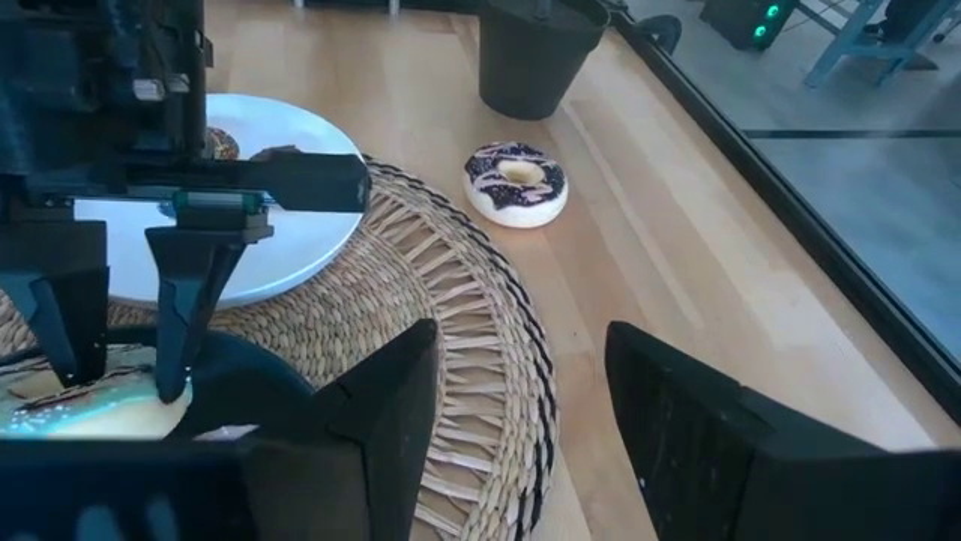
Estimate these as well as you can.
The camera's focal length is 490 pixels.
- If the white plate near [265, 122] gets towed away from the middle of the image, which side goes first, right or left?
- left
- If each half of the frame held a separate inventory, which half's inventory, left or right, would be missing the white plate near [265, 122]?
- right
